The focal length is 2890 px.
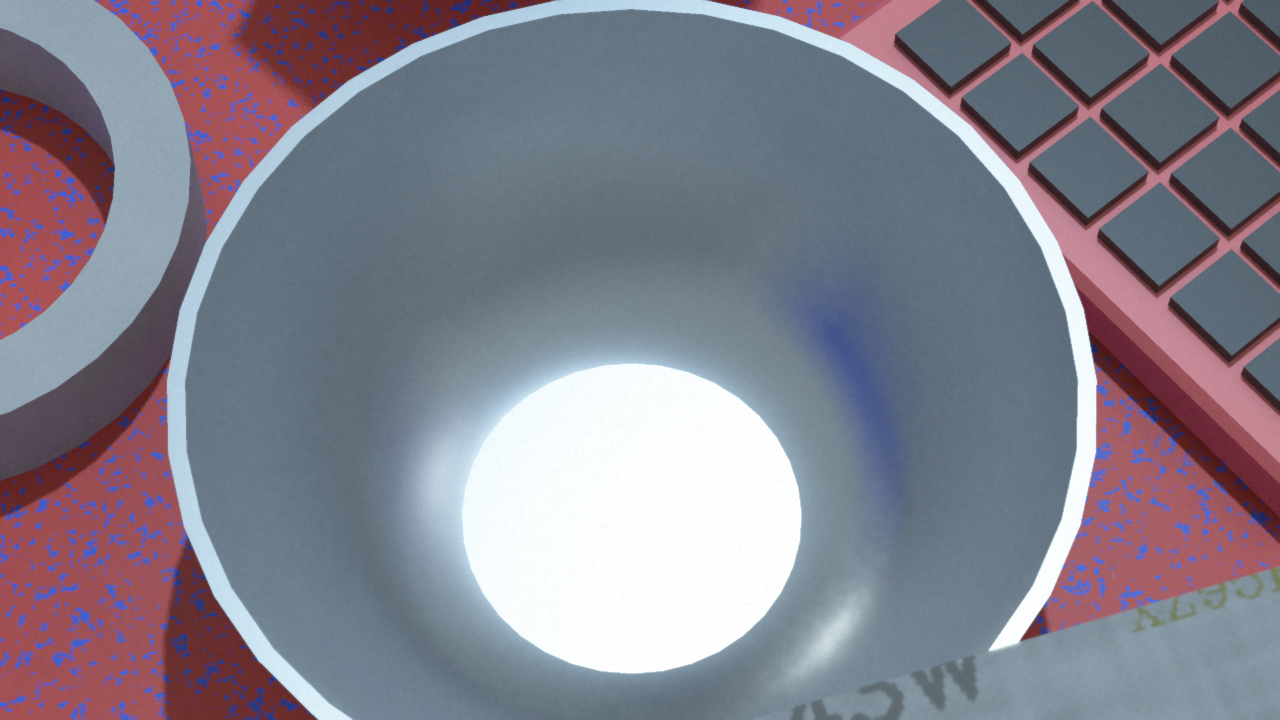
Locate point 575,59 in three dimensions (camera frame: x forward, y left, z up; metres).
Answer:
(0.525, 0.012, 0.055)

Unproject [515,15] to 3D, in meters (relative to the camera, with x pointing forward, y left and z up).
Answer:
(0.516, 0.022, 0.061)

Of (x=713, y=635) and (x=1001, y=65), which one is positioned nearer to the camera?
(x=713, y=635)

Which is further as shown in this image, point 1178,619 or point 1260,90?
point 1260,90

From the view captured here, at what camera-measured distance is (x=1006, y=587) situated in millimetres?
483

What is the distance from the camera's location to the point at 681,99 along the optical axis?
53.1cm

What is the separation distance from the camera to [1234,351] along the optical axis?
532mm

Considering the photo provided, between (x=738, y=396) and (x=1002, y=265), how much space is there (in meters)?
0.061

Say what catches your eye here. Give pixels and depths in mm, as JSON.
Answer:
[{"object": "bowl", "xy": [627, 378], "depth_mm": 543}]

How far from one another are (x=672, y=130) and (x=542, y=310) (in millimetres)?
42

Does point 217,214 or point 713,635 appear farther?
point 217,214

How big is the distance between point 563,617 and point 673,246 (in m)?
0.075

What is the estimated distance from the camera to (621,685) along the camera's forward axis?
51.4 centimetres

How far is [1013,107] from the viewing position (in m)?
0.556

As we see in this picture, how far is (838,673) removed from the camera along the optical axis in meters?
0.506

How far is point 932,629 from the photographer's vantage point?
0.498 metres

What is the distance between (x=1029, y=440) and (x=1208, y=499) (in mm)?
55

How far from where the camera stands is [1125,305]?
53.9 cm
